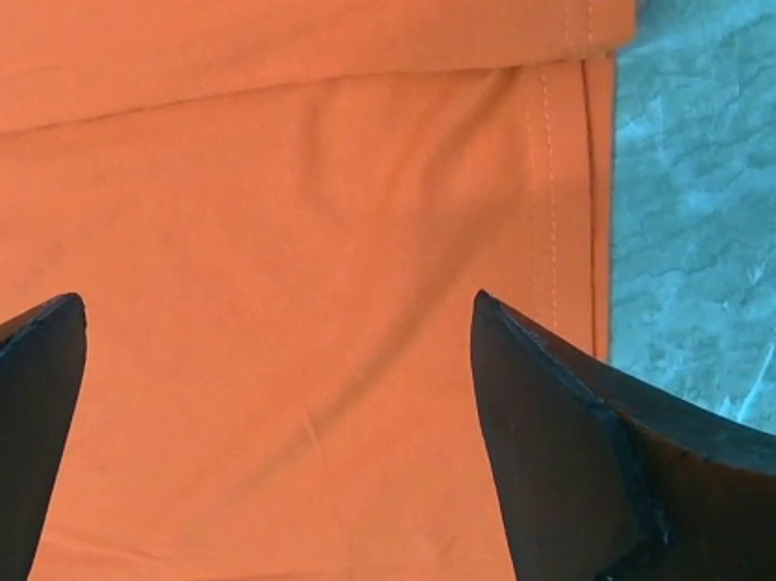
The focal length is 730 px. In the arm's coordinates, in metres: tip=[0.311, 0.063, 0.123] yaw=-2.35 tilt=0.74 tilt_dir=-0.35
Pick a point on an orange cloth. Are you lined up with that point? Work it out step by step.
Orange cloth: pixel (241, 63)
Going straight down, the gripper lands at: (405, 211)
Offset right in the image ≈ -0.061 m
Offset up in the image ≈ 0.050 m
Image right, in the arm's axes = (cos(yaw), sin(yaw)) = (cos(-2.35), sin(-2.35)) = (-0.703, -0.711)
Image up, in the arm's axes = (-sin(yaw), cos(yaw)) = (0.711, -0.703)
Move = offset right × image right + offset up × image up = -0.061 × (-0.703, -0.711) + 0.050 × (0.711, -0.703) = (0.078, 0.008) m
New position = tip + move = (0.311, 0.063) + (0.078, 0.008) = (0.389, 0.071) m
Length of the move = √(0.078² + 0.008²) = 0.078 m
Lined up (within 0.02 m)? 0.078 ≥ 0.02, so no
